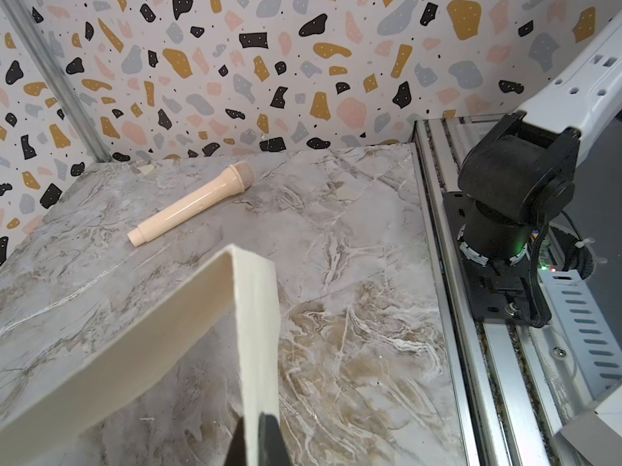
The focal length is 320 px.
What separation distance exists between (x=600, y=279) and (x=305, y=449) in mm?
364

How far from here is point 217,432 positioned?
29.9cm

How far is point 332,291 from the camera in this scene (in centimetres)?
41.0

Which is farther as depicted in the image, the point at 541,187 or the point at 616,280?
the point at 616,280

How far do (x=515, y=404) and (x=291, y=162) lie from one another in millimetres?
460

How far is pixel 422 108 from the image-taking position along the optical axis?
2.160ft

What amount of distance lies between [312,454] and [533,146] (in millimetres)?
330

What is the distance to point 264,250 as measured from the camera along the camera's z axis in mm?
464

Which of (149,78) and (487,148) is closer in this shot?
(487,148)

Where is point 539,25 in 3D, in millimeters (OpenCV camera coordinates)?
(340, -295, 576)

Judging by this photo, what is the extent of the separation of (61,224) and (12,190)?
10.9cm

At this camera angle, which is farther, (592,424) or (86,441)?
(86,441)

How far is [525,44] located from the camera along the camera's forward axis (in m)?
0.592

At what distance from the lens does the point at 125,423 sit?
305mm

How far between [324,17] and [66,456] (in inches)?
26.84

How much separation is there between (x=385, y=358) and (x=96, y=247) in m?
0.482

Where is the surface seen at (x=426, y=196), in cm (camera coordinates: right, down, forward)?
(16.8, -4.9, 52.1)

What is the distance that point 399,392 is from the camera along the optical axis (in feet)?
1.067

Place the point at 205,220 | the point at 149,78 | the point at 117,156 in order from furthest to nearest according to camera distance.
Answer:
the point at 117,156
the point at 149,78
the point at 205,220

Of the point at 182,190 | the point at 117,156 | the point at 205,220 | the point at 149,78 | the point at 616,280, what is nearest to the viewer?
the point at 616,280

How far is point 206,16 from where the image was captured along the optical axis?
1.866 feet

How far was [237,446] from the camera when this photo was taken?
0.244 ft

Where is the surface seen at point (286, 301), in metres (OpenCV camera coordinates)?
(-0.034, 0.083, 0.401)
